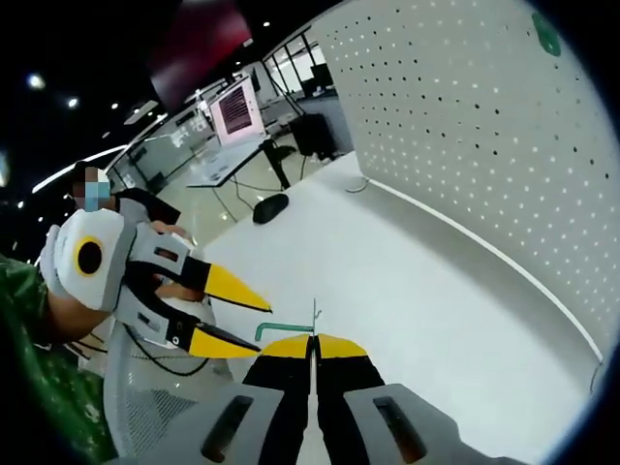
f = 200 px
closer one? point (235, 146) / point (431, 82)

Point (431, 82)

Point (172, 147) from point (331, 152), distance? Give it in inches. Round it. Spell it out.

One hundred ninety-eight inches

Between point (172, 147) and point (471, 201), which is further from where the shot was taken?

Point (172, 147)

Of point (421, 87) and point (446, 185), is the latter farther from the camera?

Yep

Find the distance between point (331, 152) and the camera. Give it in inches. Round it. Spell it out.

Ninety-six inches

